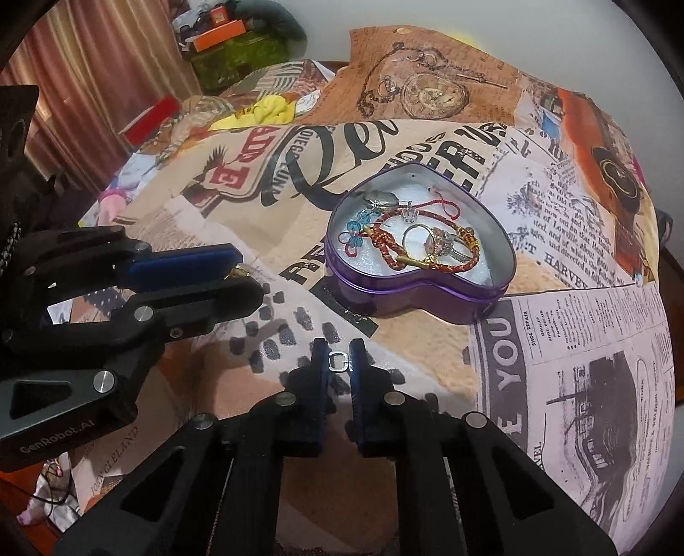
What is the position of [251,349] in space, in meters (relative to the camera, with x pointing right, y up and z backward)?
(-0.040, -0.032, -0.122)

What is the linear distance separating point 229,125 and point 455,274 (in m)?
0.54

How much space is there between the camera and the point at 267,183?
0.741ft

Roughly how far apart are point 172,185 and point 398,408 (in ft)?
1.04

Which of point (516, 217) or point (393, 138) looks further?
point (393, 138)

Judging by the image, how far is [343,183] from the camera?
198 mm

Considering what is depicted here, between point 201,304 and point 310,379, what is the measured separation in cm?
4.8

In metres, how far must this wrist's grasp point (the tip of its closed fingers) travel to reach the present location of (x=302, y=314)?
0.03

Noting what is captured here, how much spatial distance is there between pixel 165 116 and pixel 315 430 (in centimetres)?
125.4

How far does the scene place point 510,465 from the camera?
46 mm

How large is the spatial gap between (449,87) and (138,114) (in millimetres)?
1733

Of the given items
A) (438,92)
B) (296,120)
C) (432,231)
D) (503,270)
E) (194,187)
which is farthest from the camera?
(296,120)

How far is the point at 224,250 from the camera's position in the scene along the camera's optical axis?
0.367 ft

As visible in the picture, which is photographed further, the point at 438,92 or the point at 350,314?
the point at 438,92

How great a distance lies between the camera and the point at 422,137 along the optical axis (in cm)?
23.5

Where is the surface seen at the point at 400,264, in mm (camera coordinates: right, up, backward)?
(29, 8, -111)

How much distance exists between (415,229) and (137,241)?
0.14 m

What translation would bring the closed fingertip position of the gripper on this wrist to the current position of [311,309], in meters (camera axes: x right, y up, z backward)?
(-0.013, 0.023, -0.005)

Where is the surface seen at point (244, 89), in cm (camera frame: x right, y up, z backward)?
(-34.8, 75.7, -79.0)

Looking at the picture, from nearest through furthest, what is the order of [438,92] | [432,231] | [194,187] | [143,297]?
[143,297] < [432,231] < [194,187] < [438,92]

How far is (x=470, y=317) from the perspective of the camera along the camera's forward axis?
12.7 cm

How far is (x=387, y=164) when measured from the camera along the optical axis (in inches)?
7.76

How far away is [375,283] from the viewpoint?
0.369 feet

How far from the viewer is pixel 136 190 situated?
53.9 cm

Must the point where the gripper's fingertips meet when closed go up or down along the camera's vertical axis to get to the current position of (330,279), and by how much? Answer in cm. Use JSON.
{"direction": "up", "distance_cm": 3.8}

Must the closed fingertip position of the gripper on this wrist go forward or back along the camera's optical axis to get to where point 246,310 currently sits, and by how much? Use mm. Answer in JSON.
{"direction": "back", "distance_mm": 24}

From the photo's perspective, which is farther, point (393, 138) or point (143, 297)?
point (393, 138)
